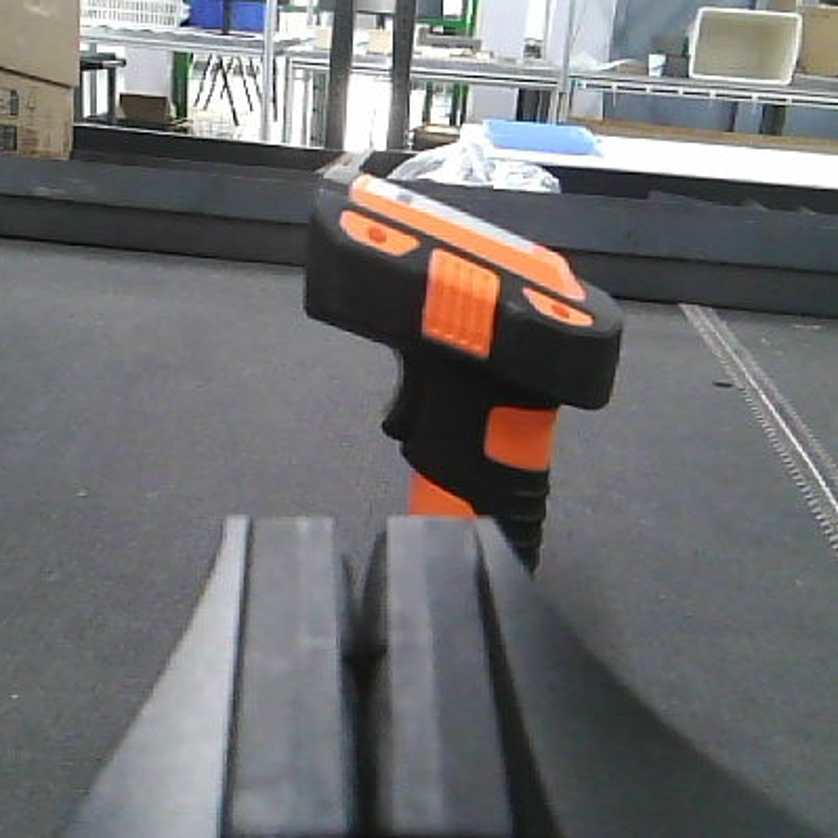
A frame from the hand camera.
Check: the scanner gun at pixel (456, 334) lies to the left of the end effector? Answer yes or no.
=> No
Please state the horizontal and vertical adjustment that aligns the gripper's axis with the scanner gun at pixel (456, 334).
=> 3.0 cm right; 4.5 cm down
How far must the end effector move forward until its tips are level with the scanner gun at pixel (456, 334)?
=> Approx. 18.3 cm
